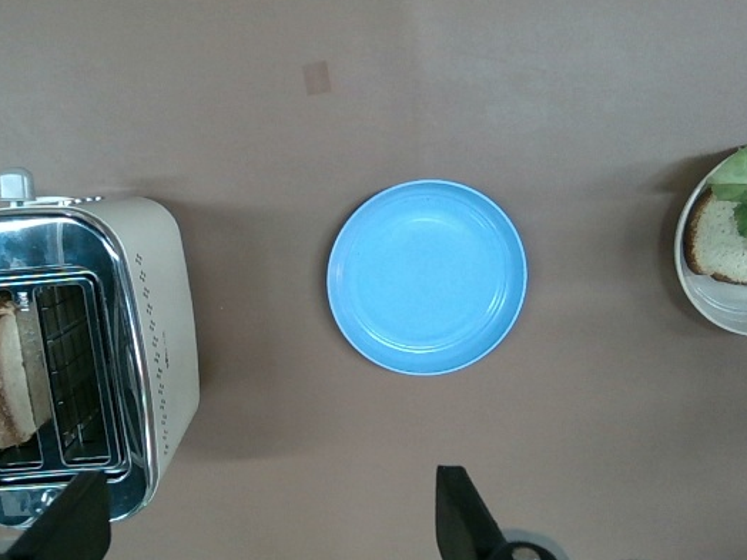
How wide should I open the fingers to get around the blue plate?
19.9 cm.
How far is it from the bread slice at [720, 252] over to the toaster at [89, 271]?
59.2 cm.
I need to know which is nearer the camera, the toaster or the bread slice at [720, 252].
The toaster.
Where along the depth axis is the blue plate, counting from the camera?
56.4 cm.
